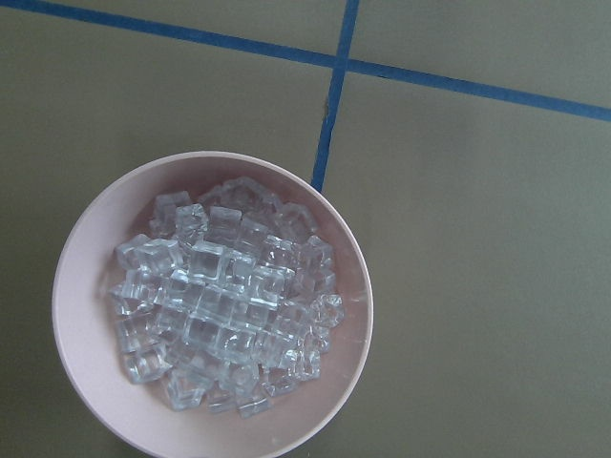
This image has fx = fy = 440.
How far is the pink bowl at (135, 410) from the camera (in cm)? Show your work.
Actual size: about 20.2 cm
Edges: (52, 304), (372, 304)
Size in the image = 372 - 52 = 320 px
Depth = focal length * actual size / size in the image = 440 * 20.2 / 320 = 27.8 cm
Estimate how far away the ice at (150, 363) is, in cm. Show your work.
Actual size: about 2.7 cm
Edges: (127, 370), (164, 359)
Size in the image = sqrt((164 - 127)^2 + (370 - 359)^2) = 39 px
Depth = focal length * actual size / size in the image = 440 * 2.7 / 39 = 30.5 cm
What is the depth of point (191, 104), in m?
0.365
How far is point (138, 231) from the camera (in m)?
0.332
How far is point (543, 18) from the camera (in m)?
0.358
